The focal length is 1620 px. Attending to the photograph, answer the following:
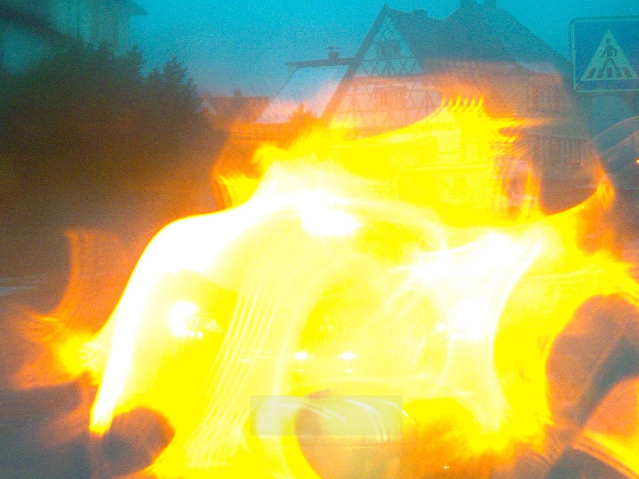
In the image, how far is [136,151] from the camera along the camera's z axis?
34.0 metres

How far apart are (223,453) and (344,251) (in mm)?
1054

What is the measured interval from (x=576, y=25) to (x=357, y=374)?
10.4 m

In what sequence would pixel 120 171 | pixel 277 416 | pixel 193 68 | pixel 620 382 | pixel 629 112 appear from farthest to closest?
pixel 193 68
pixel 120 171
pixel 629 112
pixel 620 382
pixel 277 416

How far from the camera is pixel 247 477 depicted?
7.26m

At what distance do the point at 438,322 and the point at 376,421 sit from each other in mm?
532

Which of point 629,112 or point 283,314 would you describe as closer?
point 283,314

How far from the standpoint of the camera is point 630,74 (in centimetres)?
1686

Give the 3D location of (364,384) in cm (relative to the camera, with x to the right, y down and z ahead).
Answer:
(20, 64, 721)

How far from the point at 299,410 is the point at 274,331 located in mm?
369

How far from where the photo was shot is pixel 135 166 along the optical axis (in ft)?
111

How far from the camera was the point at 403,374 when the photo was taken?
722cm

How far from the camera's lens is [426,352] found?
7.27 meters

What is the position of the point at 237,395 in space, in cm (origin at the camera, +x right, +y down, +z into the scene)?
(-36, 69, 726)

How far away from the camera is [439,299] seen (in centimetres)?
726

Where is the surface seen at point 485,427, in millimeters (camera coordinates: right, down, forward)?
(744, 837, 7261)

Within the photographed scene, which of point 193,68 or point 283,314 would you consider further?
point 193,68

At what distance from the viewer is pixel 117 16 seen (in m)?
65.0

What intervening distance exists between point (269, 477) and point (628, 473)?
2646 millimetres

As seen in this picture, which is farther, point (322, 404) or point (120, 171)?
point (120, 171)

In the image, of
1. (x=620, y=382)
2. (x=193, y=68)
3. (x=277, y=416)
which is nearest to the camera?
(x=277, y=416)

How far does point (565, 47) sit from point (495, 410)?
10243 millimetres

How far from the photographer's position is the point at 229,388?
7.26 meters
